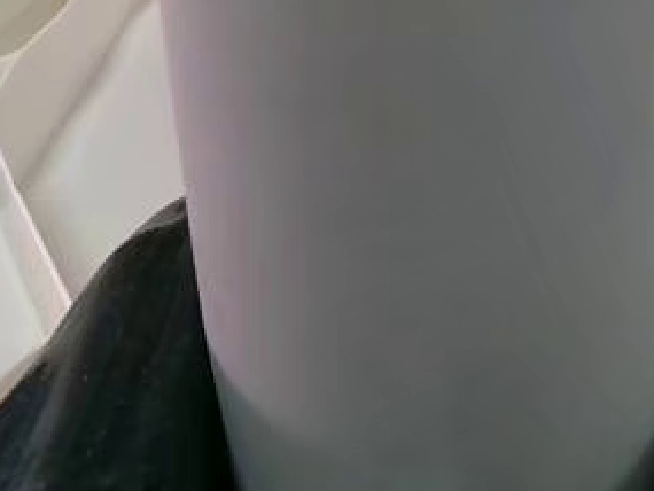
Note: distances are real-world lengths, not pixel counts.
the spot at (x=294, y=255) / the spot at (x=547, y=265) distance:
1.5 cm
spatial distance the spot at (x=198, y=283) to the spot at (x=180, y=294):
0.3 cm
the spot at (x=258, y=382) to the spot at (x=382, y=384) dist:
0.9 cm
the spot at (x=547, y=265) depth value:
5.4 cm
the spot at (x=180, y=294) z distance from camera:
6.8 cm
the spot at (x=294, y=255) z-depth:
5.6 cm
